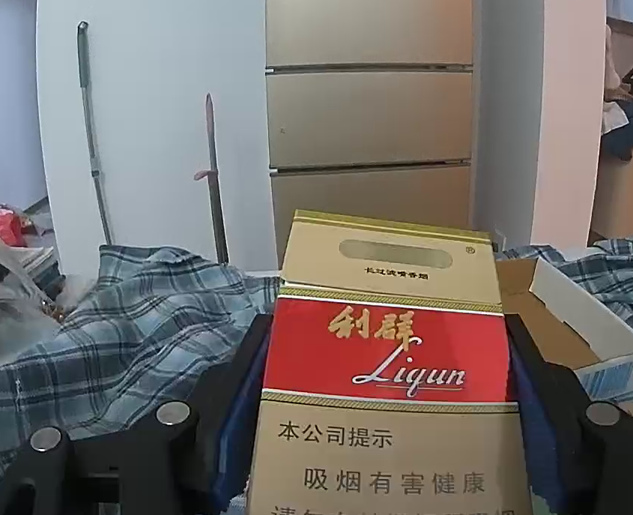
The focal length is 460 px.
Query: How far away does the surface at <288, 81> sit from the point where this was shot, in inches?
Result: 41.1
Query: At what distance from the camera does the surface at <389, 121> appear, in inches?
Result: 43.0
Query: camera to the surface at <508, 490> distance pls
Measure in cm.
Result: 8.0
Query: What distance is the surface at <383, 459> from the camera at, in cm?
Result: 8.6
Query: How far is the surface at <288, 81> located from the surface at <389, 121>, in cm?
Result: 27.0
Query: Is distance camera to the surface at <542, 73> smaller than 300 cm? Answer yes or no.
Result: yes
